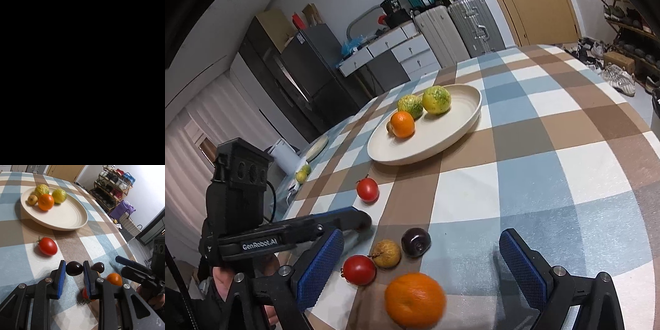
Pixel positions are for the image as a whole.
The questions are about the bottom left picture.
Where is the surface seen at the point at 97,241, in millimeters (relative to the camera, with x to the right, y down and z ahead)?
(44, -17, 257)

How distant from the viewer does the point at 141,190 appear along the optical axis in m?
1.104

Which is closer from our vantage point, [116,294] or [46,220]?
[116,294]

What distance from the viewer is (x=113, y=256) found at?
0.870 ft

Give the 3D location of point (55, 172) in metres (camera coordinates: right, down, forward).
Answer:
(-0.632, -1.851, 1.525)

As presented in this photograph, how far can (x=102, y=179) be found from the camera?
1.425 metres

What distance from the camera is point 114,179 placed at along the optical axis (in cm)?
113.9

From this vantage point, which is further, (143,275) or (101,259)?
(101,259)

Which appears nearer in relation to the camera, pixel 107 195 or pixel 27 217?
pixel 27 217

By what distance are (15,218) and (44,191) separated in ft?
0.355

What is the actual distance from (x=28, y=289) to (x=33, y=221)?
0.149 m

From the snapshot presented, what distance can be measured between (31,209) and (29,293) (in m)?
0.191

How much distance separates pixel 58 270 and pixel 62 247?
8.2 cm

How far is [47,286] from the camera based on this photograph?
7.4cm

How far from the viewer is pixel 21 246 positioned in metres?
0.126

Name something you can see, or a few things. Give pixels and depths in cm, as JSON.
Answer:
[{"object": "woven basket", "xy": [128, 221], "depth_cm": 97.0}, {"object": "dark plum", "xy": [74, 268], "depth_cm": 12.7}, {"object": "shoe rack", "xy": [114, 185], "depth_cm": 131.6}, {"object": "orange", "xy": [115, 278], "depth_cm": 13.8}, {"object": "cream plate", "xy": [65, 217], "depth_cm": 22.9}]

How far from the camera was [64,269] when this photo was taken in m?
0.116

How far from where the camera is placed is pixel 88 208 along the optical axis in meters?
0.362
